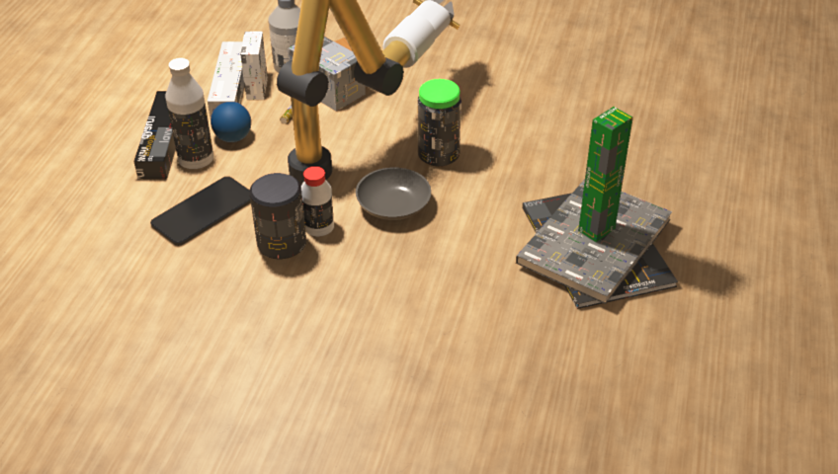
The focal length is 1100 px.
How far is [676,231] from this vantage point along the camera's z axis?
5.434ft

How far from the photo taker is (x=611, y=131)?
4.796 ft

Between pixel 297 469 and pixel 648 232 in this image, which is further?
pixel 648 232

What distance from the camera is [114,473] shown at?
1341mm

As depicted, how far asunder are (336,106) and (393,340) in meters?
0.533

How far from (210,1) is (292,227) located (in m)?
0.757

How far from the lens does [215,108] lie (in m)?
1.793

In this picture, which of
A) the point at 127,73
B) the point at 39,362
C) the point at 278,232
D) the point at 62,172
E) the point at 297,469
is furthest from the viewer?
the point at 127,73

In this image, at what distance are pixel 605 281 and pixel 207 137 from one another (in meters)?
0.670

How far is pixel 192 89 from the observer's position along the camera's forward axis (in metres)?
1.683

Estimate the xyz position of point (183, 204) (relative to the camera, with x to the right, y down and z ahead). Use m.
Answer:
(-0.363, -0.049, 1.693)

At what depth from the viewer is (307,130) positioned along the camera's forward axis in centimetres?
167.9

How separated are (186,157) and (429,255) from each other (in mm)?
437

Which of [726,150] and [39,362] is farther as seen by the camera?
[726,150]

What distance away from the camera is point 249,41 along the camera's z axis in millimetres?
1868

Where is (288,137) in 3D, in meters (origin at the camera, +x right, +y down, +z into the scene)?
(-0.218, -0.165, 1.828)

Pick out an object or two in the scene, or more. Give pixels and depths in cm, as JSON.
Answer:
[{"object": "jar", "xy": [439, 121], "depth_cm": 170.3}]

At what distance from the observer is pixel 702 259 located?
1.612 m
